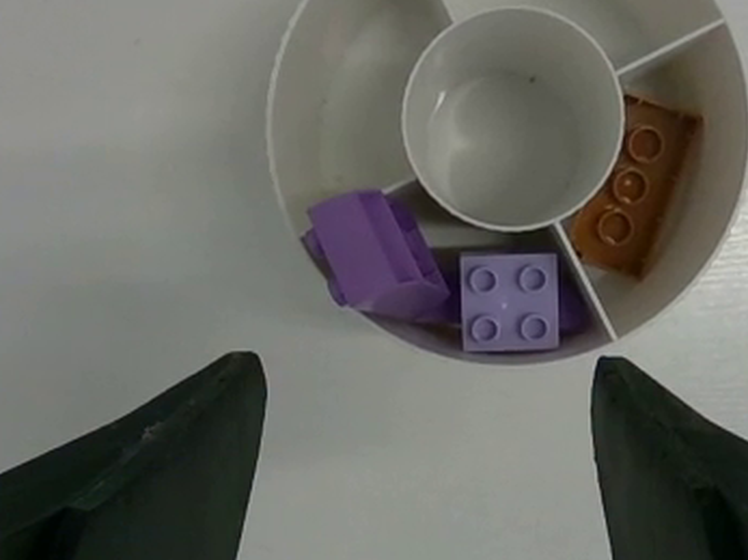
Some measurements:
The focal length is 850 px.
Question: Would a gripper moving from the round cup seen at (516, 95) to the purple lego seen at (367, 235) need to go rightward in the frame?
Answer: no

Question: If the image is turned a quarter turn clockwise, does the round cup seen at (516, 95) end up lower or higher than the purple lego seen at (367, 235)?
Answer: lower

Question: In standard image coordinates, where y grows downward, which of the purple lego seen at (367, 235) or the round cup seen at (516, 95) has the larger y value?
Answer: the purple lego

